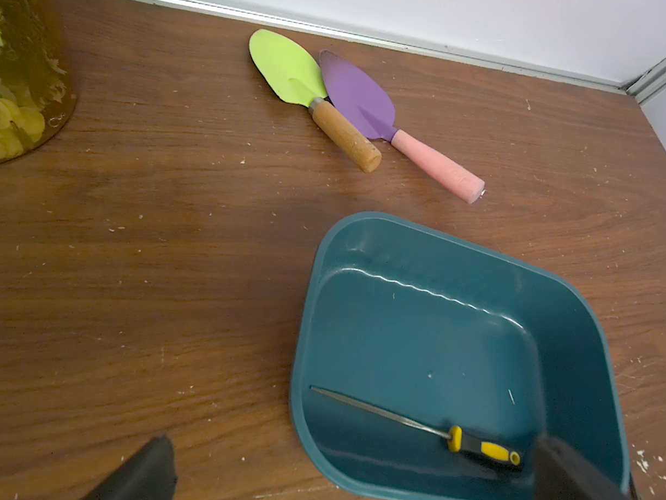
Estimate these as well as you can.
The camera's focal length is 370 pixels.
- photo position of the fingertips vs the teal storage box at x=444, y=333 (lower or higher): lower
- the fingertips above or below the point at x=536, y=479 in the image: above
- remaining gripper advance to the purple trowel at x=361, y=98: 35.6 centimeters
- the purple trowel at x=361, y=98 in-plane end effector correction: right by 1.4 centimeters and up by 3.3 centimeters
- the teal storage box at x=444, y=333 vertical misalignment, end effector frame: down by 12.4 centimeters
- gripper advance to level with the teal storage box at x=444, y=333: 18.6 centimeters
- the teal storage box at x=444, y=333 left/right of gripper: right
